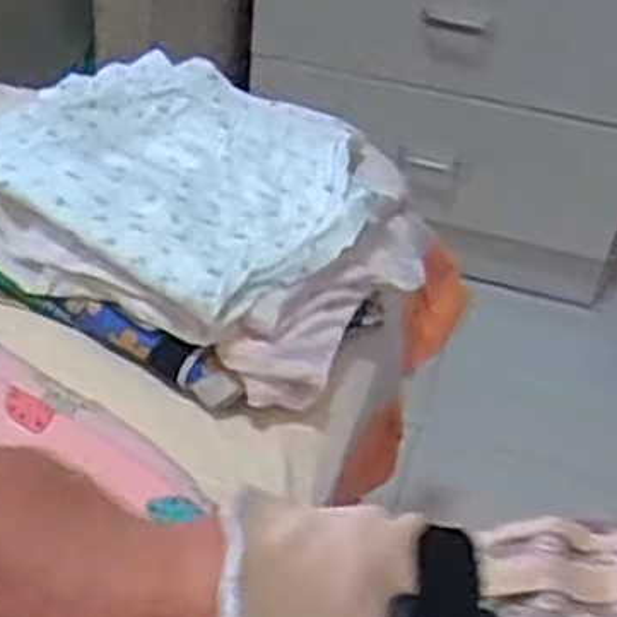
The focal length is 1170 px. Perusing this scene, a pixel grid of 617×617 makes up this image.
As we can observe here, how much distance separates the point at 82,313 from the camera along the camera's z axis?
62.8cm

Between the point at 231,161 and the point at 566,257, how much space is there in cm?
84.5

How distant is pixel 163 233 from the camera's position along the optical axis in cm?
61.3

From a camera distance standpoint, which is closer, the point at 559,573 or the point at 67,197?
the point at 559,573

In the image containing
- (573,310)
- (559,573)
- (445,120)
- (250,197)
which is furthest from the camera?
(573,310)

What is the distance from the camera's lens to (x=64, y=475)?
1.252ft

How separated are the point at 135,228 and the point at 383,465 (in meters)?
0.307

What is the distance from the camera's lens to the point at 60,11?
4.092 ft

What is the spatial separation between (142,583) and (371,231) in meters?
0.334

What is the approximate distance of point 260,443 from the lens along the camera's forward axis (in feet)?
2.027

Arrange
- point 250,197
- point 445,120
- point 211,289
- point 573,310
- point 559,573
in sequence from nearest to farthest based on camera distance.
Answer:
1. point 559,573
2. point 211,289
3. point 250,197
4. point 445,120
5. point 573,310

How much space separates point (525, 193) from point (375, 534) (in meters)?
1.057

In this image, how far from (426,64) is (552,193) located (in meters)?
0.228

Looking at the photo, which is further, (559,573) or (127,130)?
(127,130)

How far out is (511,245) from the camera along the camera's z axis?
1432 millimetres

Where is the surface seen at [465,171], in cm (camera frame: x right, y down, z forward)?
(17.5, -15.5, 136.7)

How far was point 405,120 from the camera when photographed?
1.327 meters

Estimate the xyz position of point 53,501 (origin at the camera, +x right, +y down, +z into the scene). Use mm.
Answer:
(-82, 63, 371)

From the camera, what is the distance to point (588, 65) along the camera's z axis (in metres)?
1.250

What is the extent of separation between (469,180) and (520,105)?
0.380ft

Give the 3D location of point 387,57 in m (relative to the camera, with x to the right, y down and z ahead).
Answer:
(0.081, -0.268, 1.269)

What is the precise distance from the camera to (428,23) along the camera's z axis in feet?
4.050
